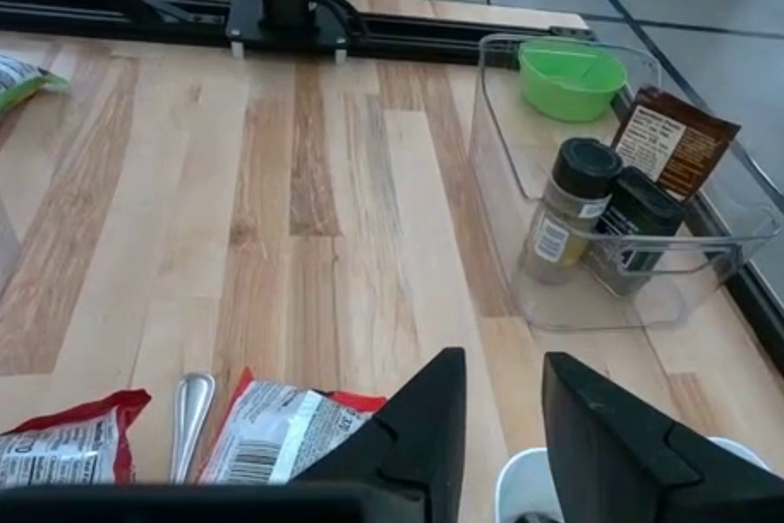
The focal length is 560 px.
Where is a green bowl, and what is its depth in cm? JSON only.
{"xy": [570, 71], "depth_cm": 59.0}
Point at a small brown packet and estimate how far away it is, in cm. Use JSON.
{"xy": [673, 139], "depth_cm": 43.2}
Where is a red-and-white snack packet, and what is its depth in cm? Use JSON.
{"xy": [67, 448], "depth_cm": 24.4}
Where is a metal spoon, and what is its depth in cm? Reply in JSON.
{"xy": [198, 381], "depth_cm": 33.5}
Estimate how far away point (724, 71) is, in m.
3.026
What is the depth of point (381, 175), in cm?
49.8
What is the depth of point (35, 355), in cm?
32.9
